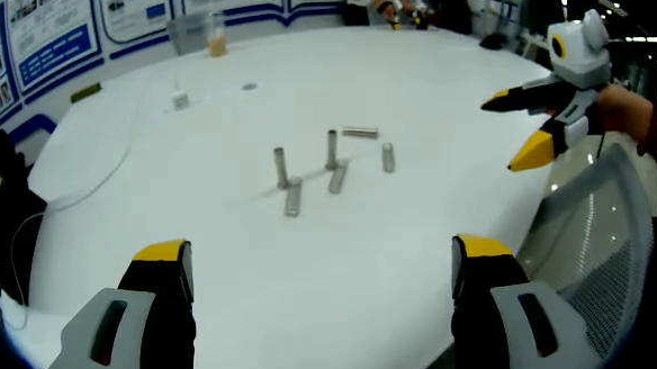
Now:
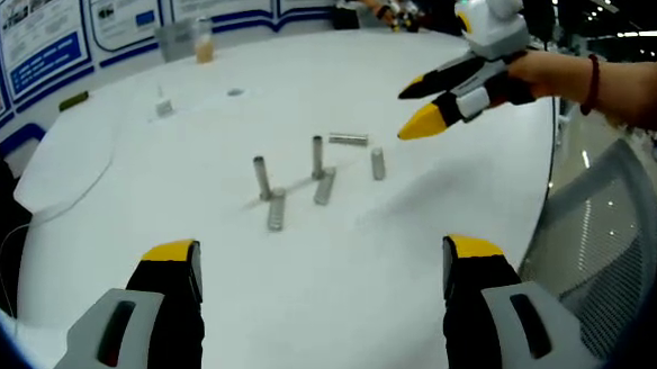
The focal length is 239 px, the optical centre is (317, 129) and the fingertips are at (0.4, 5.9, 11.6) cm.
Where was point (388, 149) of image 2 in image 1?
[397, 143]
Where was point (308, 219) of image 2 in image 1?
[322, 208]
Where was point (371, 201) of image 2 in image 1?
[381, 192]
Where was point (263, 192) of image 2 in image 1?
[281, 181]
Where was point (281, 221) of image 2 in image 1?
[297, 209]
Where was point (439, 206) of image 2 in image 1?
[444, 199]
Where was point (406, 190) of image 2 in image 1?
[415, 183]
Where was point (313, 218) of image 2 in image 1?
[327, 207]
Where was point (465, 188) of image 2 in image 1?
[470, 182]
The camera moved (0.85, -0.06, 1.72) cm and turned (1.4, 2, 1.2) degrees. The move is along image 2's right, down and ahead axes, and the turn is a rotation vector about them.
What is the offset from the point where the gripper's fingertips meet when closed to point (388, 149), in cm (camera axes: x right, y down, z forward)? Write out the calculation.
Same point in image 1: (397, 143)
Lens distortion: small
Corrected for the turn = (397, 143) rotated by (-1.4, -2, -1.2) degrees = (388, 147)
Shift in y = 147 - 149 = -2 px, too small to triangulate
Estimated depth ~ 34.6 cm
Right of the camera ~ 10.7 cm
Down from the camera ~ 3.0 cm
Offset = (right, down, depth) - fingertips = (10.7, 3.0, 34.6) - (0.4, 5.9, 11.6) = (10.3, -2.9, 23.0) cm
Between the fingers? no
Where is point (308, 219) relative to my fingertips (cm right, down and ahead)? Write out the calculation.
Same point in image 1: (322, 208)
Lens distortion: small
Corrected for the turn = (322, 208) rotated by (-1.4, -2, -1.2) degrees = (315, 214)
Shift in x = 315 - 308 = 7 px, too small to triangulate
Estimated depth ~ 24.4 cm
Right of the camera ~ -0.9 cm
Down from the camera ~ 9.7 cm
Offset = (right, down, depth) - fingertips = (-0.9, 9.7, 24.4) - (0.4, 5.9, 11.6) = (-1.3, 3.8, 12.8) cm
Between the fingers? no
